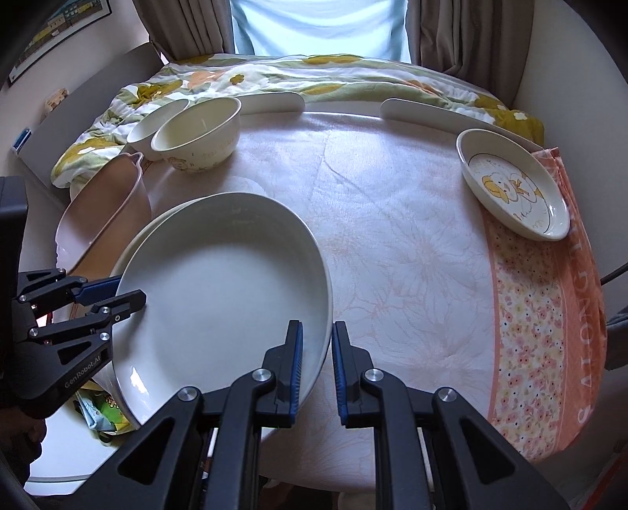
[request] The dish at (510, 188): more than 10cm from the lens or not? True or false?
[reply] true
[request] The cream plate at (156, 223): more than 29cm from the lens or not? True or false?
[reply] false
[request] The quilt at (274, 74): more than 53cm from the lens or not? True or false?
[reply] true
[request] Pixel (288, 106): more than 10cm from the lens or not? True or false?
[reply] true
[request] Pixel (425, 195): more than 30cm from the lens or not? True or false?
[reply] false
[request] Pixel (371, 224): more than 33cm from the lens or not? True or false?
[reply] false
